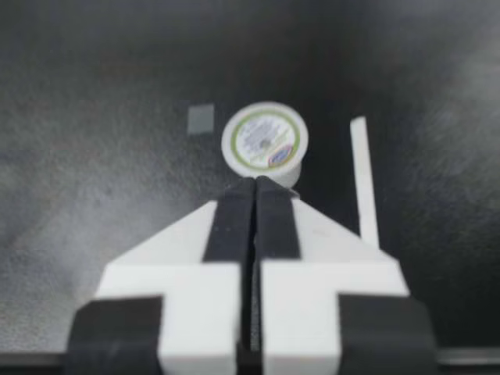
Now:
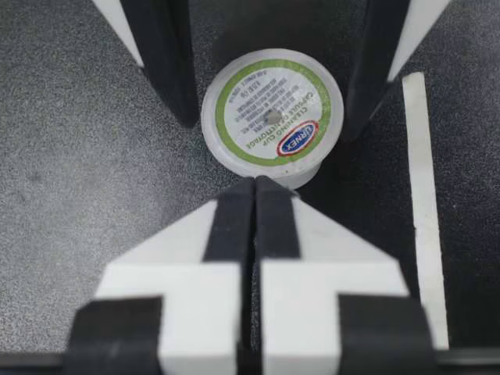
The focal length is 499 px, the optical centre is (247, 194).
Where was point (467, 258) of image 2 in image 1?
[393, 231]
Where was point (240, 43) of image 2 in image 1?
[244, 101]
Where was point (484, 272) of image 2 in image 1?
[404, 239]
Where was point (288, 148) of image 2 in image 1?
[275, 161]
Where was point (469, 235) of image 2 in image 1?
[395, 217]
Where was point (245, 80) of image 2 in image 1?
[249, 122]
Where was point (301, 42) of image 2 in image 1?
[285, 99]
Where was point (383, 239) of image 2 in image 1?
[340, 221]
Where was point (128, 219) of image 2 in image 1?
[172, 215]
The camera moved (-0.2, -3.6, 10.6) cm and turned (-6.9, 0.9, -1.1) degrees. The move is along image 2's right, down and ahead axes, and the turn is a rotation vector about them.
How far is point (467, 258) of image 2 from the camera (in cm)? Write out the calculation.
In image 1: (393, 231)
Lens distortion: small
With the camera's turn undone = (393, 231) rotated by (6.9, -0.9, 1.1) degrees = (384, 173)
Disparity in y = 173 - 258 = -85 px
Pixels from centre = 173 - 194 = -21 px
Depth = (focal length * move down - pixels from centre * move ahead) / disparity = (499 * (-3.6) - (-21) * 10.6) / (-85) = (-1796.4 - (-222.6)) / (-85) = -1573.8 / (-85) = 18.5 cm
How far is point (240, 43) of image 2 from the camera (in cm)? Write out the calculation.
In image 1: (244, 101)
Lens distortion: small
With the camera's turn undone = (244, 101) rotated by (6.9, -0.9, 1.1) degrees = (238, 37)
Disparity in y = 37 - 43 = -6 px, too small to triangulate
Estimated depth: about 22.8 cm
